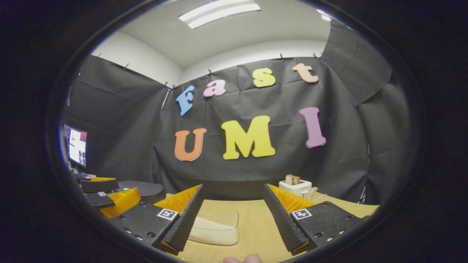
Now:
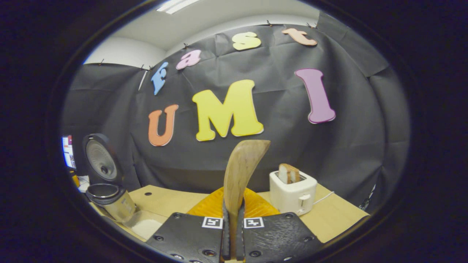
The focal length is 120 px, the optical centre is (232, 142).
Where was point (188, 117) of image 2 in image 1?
[216, 140]
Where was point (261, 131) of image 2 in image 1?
[274, 153]
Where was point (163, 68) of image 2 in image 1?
[190, 92]
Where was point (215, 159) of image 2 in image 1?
[238, 173]
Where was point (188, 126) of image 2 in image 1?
[216, 147]
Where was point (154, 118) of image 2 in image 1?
[181, 137]
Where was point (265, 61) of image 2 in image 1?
[278, 99]
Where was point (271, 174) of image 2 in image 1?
[280, 182]
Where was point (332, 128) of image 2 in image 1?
[325, 149]
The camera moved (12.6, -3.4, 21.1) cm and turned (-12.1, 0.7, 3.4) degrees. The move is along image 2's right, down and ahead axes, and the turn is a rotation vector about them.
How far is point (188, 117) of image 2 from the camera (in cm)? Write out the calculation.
In image 1: (216, 140)
Lens distortion: too large to triangulate
Depth by eye ~ 66.1 cm
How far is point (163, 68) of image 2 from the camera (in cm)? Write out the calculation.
In image 1: (190, 92)
Lens distortion: too large to triangulate
Depth by eye ~ 79.7 cm
